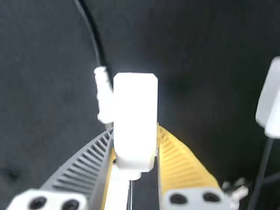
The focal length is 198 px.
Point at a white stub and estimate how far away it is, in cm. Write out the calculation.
Location: (101, 90)
Opposite edges: (102, 66), (106, 124)
Apparent size = √((106 - 102)² + (124 - 66)²) = 58 px
Real size ≈ 4.1 cm
Depth = focal length · real size / apparent size = 198 · 4.1 / 58 = 14.0 cm
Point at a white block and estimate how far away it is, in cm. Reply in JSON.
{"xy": [136, 109], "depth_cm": 10.4}
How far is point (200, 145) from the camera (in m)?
0.163
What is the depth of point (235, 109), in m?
0.149
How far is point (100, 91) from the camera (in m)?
0.134
